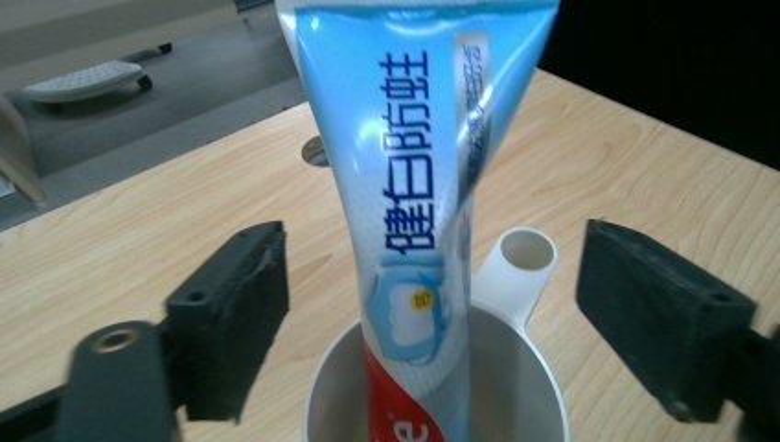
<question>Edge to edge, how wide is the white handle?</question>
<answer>Approx. 21 mm</answer>
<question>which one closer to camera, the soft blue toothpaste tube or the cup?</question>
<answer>The soft blue toothpaste tube</answer>
